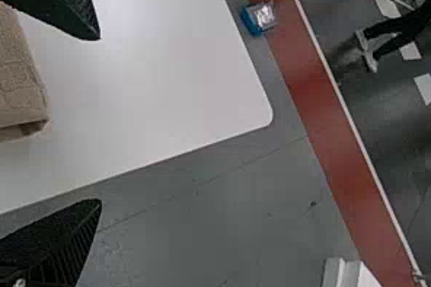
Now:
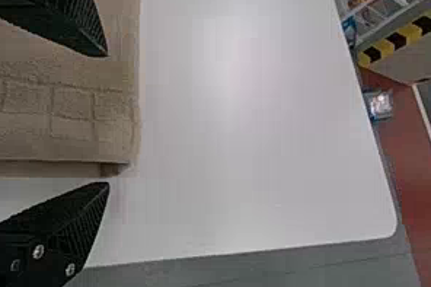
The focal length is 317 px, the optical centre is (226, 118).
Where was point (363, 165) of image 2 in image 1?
[240, 75]
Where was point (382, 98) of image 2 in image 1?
[266, 9]
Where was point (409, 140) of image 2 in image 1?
[294, 43]
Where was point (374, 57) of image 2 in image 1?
out of view
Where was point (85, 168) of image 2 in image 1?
[9, 132]
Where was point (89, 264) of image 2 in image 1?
[41, 198]
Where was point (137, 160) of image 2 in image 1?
[52, 115]
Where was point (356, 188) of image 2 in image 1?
[237, 95]
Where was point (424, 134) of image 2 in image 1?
[306, 35]
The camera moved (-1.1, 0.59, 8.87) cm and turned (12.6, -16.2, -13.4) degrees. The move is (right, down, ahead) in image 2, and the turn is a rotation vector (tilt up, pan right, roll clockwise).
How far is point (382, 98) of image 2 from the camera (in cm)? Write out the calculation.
Same point in image 1: (266, 9)
Lens distortion: small
Without the rotation = (266, 9) rotated by (-12.6, 16.2, 13.4) degrees = (376, 100)
Parallax in x = 376 - 382 = -6 px, too small to triangulate
Estimated depth ~ 209.0 cm
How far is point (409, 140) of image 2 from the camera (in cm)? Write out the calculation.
Same point in image 1: (294, 43)
Lens distortion: small
Without the rotation = (294, 43) rotated by (-12.6, 16.2, 13.4) degrees = (403, 140)
Parallax in x = 403 - 409 = -6 px, too small to triangulate
Estimated depth ~ 243.7 cm
